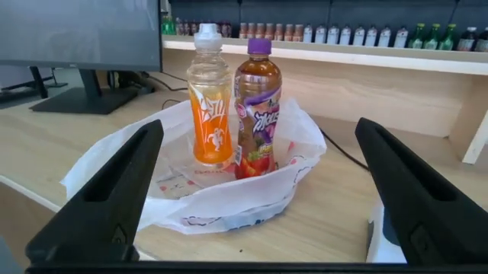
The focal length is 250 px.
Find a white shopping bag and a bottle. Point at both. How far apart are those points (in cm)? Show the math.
White shopping bag: at (200, 202), depth ~ 29.8 cm
Bottle: at (258, 74), depth ~ 31.5 cm
Offset across the image ~ 17.0 cm
Depth offset = 31.5 - 29.8 = 1.7 cm
Straight-line distance = sqrt(offset across the image**2 + depth offset**2) = sqrt(17.0**2 + 1.7**2) = 17.1 cm
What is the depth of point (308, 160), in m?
0.357
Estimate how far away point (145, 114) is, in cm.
66.9
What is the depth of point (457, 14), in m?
1.642
